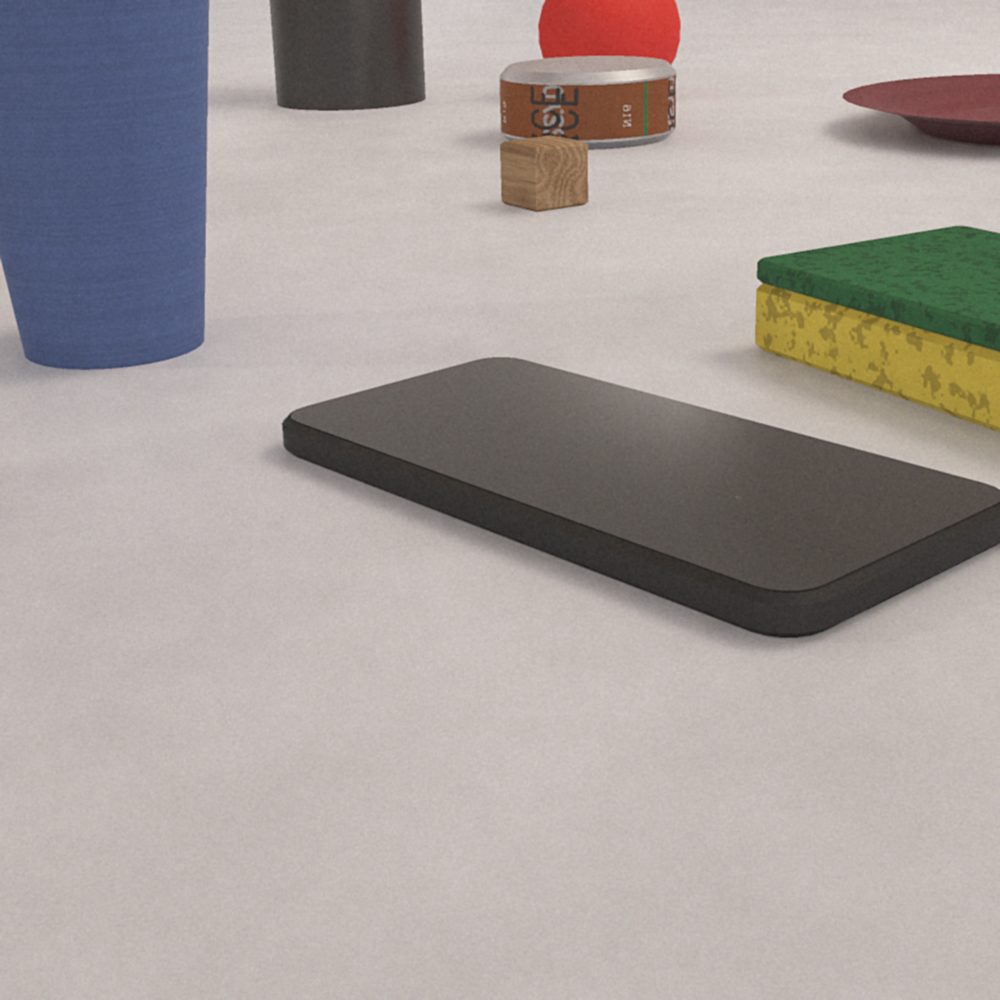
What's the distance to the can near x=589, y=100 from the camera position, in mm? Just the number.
745

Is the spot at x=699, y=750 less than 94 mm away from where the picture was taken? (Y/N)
N

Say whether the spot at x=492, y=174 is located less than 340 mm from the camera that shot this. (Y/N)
N

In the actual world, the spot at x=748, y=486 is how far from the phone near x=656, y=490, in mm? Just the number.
17

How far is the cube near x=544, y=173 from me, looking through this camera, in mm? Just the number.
611

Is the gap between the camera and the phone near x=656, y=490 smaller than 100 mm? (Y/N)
N

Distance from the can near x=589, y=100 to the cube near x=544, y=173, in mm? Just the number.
149

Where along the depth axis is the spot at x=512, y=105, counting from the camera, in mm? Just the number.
766

